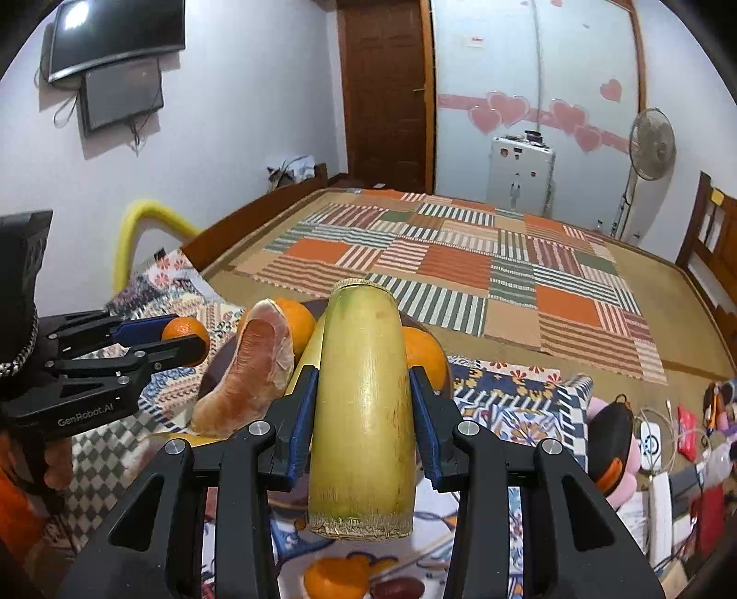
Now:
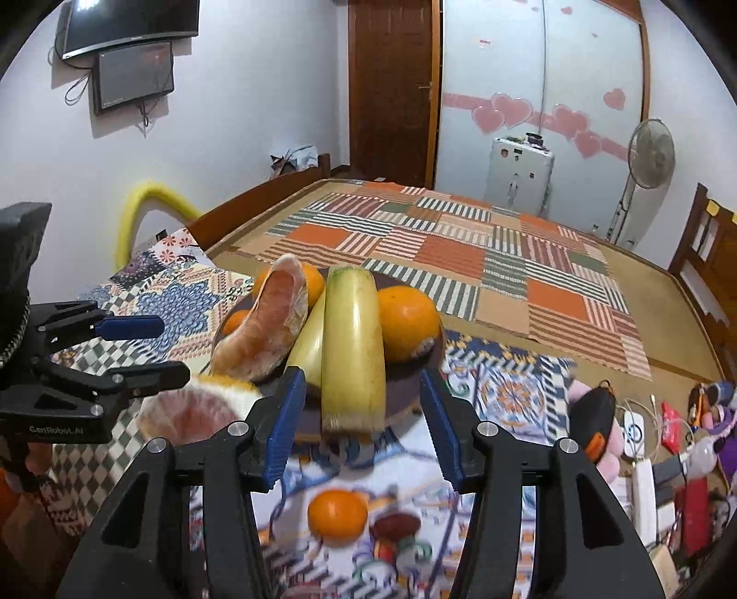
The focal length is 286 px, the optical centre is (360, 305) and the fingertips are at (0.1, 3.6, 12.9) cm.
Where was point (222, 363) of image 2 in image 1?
[204, 422]
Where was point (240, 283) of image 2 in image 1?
[229, 317]
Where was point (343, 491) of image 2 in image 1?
[339, 559]
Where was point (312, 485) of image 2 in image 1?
[308, 551]
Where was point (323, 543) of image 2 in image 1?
out of view
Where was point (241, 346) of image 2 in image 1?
[222, 404]
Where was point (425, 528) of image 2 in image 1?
[429, 591]
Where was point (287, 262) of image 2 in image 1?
[264, 308]
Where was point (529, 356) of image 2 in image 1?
[546, 390]
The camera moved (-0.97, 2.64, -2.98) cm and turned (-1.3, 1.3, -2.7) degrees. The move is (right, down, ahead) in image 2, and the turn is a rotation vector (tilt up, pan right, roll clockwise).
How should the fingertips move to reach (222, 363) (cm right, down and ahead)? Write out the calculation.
Same point in image 1: (204, 422)
Lens distortion: too large to triangulate
Estimated depth: about 18.1 cm
Right of the camera: about -9.7 cm
Down from the camera: about 4.1 cm
From the fingertips = (right, down, depth) - fingertips = (-9.7, 4.1, 18.1) - (0.1, 3.6, 12.9) = (-9.8, 0.5, 5.2) cm
Is that point where the fingertips would close? no
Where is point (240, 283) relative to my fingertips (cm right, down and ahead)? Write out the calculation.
Same point in image 1: (229, 317)
Lens distortion: too large to triangulate
Estimated depth: about 33.2 cm
Right of the camera: about -14.8 cm
Down from the camera: about -2.7 cm
From the fingertips = (right, down, depth) - fingertips = (-14.8, -2.7, 33.2) - (0.1, 3.6, 12.9) = (-14.9, -6.3, 20.3) cm
Is that point where the fingertips would close? no
